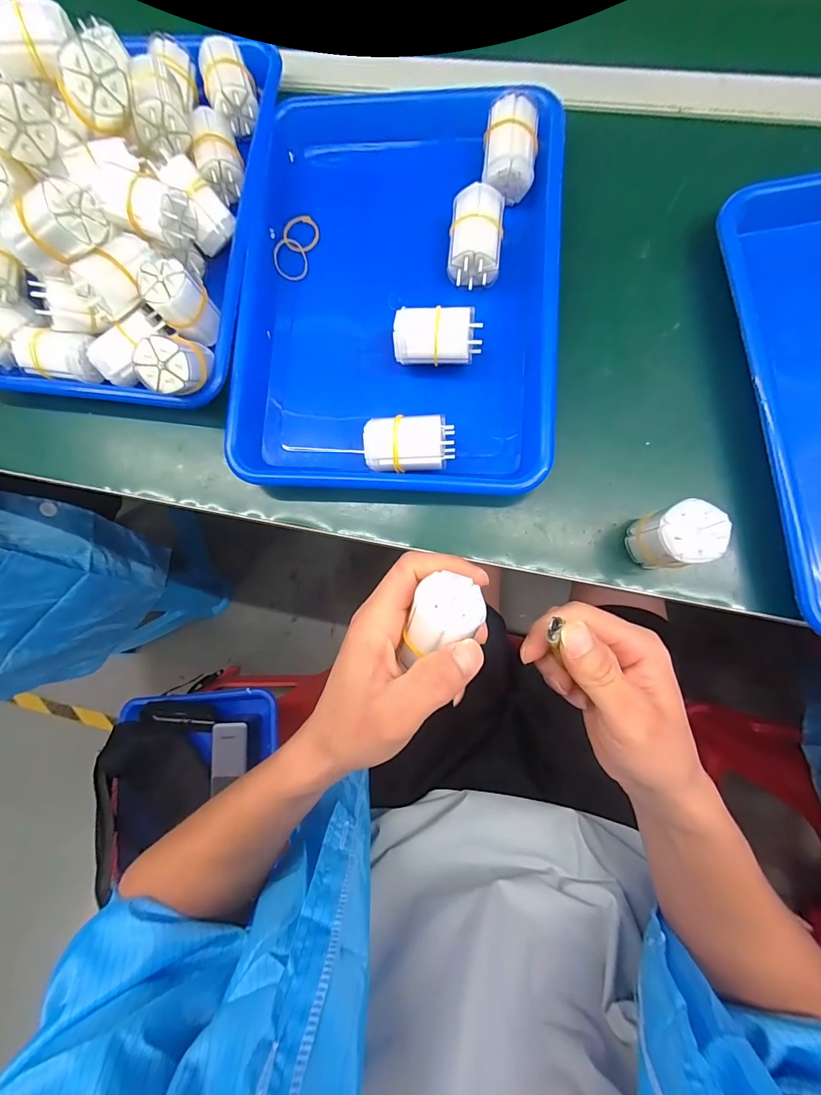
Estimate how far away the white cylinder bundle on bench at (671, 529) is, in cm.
27.7
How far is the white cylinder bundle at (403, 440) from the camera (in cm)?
31.7
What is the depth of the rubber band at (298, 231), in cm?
36.4
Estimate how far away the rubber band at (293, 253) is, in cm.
36.1
